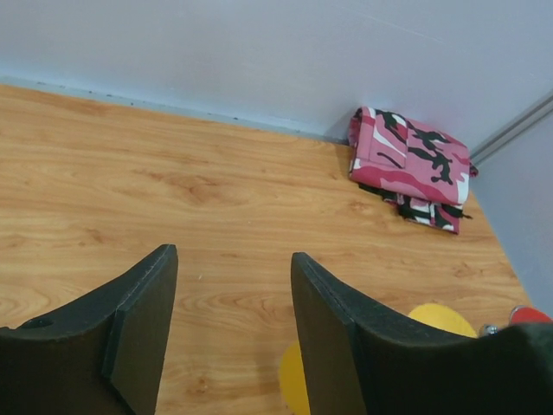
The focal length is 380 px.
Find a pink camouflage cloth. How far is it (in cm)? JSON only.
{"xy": [409, 165], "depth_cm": 70.3}
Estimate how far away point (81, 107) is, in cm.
57.2
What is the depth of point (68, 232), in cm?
46.4
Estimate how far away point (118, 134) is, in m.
0.571
